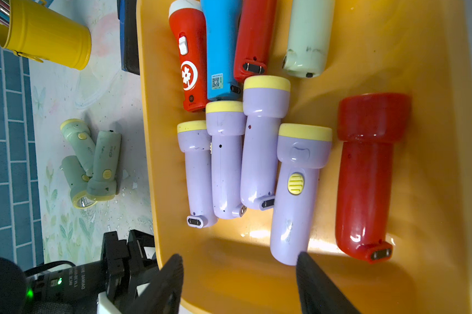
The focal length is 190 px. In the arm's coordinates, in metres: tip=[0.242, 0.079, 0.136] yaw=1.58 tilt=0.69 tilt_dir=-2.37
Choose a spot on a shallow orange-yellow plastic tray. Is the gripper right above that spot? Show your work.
Shallow orange-yellow plastic tray: pixel (397, 40)
Going straight down, the gripper lands at: (282, 215)
Error right in the picture ≈ 0.086 m
Error up in the picture ≈ 0.139 m
Picture right, in the arm's axes = (cos(yaw), sin(yaw)) = (cos(1.58), sin(1.58)) = (-0.009, 1.000)
Picture up, in the arm's axes = (-sin(yaw), cos(yaw)) = (-1.000, -0.009)
Move = error right × picture right + error up × picture up = 0.086 × (-0.009, 1.000) + 0.139 × (-1.000, -0.009) = (-0.140, 0.085) m
Target = tip + move = (0.242, 0.079) + (-0.140, 0.085) = (0.102, 0.164) m
Distance to move = √((-0.140)² + 0.085²) = 0.164 m
Lined up (within 0.02 m)? 0.164 ≥ 0.02, so no
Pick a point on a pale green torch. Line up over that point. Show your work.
Pale green torch: pixel (308, 26)
Going straight down, the gripper lands at: (282, 215)
Error right in the picture ≈ 0.022 m
Error up in the picture ≈ 0.153 m
Picture right, in the arm's axes = (cos(yaw), sin(yaw)) = (cos(1.58), sin(1.58)) = (-0.009, 1.000)
Picture up, in the arm's axes = (-sin(yaw), cos(yaw)) = (-1.000, -0.009)
Move = error right × picture right + error up × picture up = 0.022 × (-0.009, 1.000) + 0.153 × (-1.000, -0.009) = (-0.153, 0.021) m
Target = tip + move = (0.242, 0.079) + (-0.153, 0.021) = (0.089, 0.100) m
Distance to move = √((-0.153)² + 0.021²) = 0.154 m
Already lined up (within 0.02 m)? 0.154 ≥ 0.02, so no
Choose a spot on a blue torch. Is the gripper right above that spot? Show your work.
Blue torch: pixel (221, 40)
Going straight down, the gripper lands at: (282, 215)
Error right in the picture ≈ -0.069 m
Error up in the picture ≈ 0.171 m
Picture right, in the arm's axes = (cos(yaw), sin(yaw)) = (cos(1.58), sin(1.58)) = (-0.009, 1.000)
Picture up, in the arm's axes = (-sin(yaw), cos(yaw)) = (-1.000, -0.009)
Move = error right × picture right + error up × picture up = -0.069 × (-0.009, 1.000) + 0.171 × (-1.000, -0.009) = (-0.170, -0.071) m
Target = tip + move = (0.242, 0.079) + (-0.170, -0.071) = (0.072, 0.008) m
Distance to move = √((-0.170)² + (-0.071)²) = 0.184 m
Lined up (within 0.02 m)? 0.184 ≥ 0.02, so no
